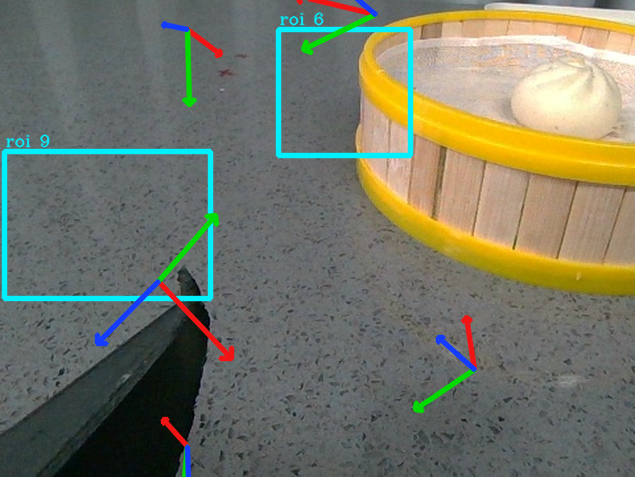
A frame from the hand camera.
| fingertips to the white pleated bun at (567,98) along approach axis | 7.2 inches |
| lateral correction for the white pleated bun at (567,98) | right |
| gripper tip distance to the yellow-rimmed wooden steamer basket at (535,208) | 4.8 inches |
